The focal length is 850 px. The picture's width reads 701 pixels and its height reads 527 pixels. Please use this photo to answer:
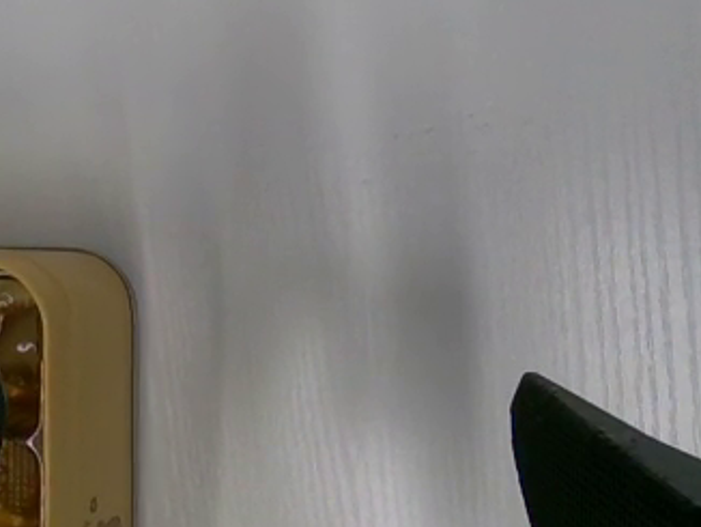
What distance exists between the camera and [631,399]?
0.784 feet

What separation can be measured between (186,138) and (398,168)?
0.064 metres

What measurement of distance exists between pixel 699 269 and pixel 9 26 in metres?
0.216

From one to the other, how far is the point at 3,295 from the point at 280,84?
0.350 ft

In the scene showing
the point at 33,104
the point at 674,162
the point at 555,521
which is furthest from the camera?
the point at 33,104

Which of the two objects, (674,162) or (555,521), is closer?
(555,521)

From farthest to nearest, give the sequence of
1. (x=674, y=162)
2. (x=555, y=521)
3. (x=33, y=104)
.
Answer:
(x=33, y=104) > (x=674, y=162) > (x=555, y=521)

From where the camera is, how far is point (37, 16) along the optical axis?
0.256 metres

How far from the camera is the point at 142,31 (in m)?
0.252

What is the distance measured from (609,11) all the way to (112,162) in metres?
0.148

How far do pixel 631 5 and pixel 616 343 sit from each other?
9.1 centimetres

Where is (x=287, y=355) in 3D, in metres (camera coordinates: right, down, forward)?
(-0.019, 0.028, 0.250)

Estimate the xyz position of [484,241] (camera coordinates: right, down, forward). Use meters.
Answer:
(0.037, -0.006, 0.242)

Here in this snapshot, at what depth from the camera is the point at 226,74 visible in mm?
249

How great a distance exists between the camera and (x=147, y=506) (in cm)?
25.7

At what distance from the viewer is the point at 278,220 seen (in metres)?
0.249

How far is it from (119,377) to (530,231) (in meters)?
0.126

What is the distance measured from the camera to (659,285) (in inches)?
9.34

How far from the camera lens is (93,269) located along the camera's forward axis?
240 millimetres

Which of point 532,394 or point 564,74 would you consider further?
point 564,74

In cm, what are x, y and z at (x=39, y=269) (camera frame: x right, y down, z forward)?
(-7.9, 0.2, 20.8)

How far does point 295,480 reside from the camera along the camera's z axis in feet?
0.824
